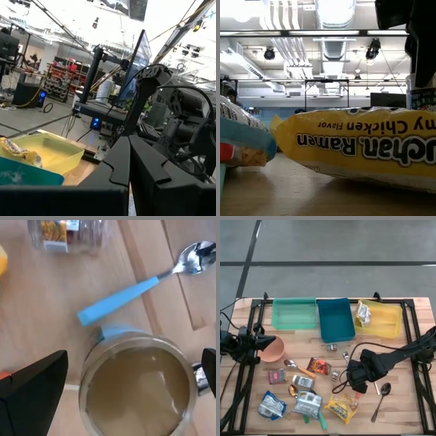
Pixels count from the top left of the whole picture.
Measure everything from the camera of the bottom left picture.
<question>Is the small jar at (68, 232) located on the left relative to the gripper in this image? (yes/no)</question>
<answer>Yes.</answer>
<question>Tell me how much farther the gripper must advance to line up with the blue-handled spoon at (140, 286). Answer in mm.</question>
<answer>About 99 mm.</answer>
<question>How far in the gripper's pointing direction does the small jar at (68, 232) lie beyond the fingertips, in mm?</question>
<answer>About 70 mm.</answer>
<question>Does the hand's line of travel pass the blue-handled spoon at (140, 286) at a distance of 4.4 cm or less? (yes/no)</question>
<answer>Yes.</answer>
